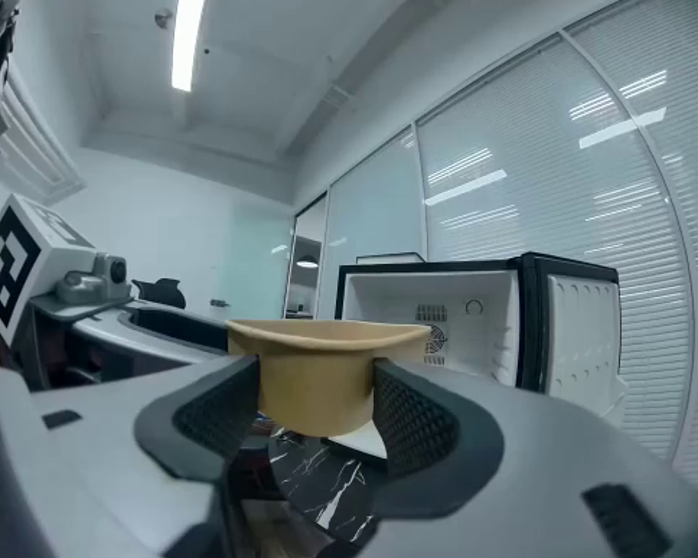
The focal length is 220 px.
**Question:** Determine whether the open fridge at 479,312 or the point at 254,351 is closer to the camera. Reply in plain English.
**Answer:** The point at 254,351, I think.

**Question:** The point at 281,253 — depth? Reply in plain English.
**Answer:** 269 centimeters from the camera.

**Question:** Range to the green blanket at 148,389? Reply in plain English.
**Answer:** I'd need a view that shows the green blanket, and this one doesn't.

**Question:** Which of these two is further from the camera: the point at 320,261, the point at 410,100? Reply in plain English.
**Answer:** The point at 320,261 lies farther out.

